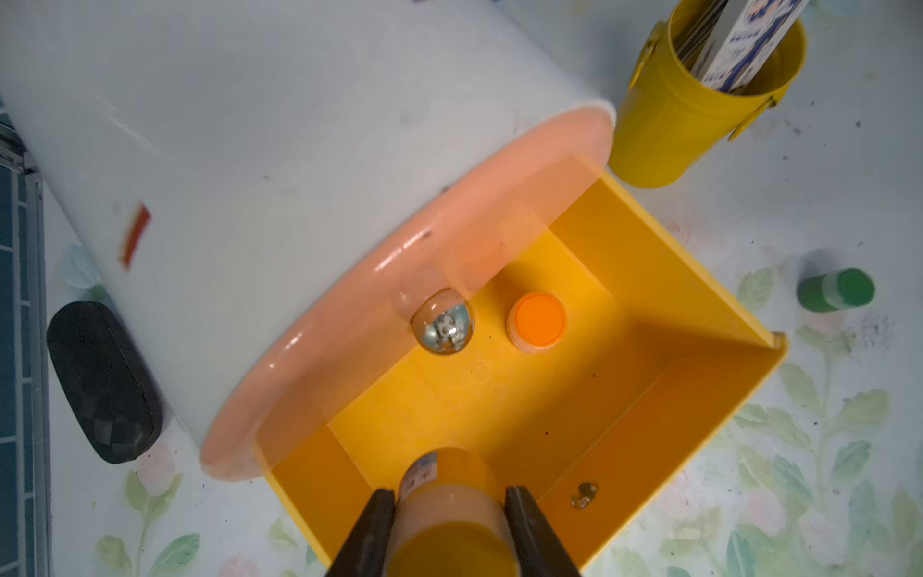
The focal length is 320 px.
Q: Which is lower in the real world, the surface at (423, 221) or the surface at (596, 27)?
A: It's the surface at (596, 27).
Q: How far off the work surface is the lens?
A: It's 329 mm up.
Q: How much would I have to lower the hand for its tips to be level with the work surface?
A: The drop is 227 mm.
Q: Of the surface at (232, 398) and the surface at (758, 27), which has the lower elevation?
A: It's the surface at (758, 27).
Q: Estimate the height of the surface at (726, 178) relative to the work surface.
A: It's 0 mm up.
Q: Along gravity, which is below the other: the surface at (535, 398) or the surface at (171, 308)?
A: The surface at (535, 398) is lower.
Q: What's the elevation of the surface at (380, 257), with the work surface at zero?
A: It's 256 mm up.
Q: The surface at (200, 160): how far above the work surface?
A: Its height is 253 mm.
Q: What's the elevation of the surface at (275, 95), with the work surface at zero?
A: It's 254 mm up.
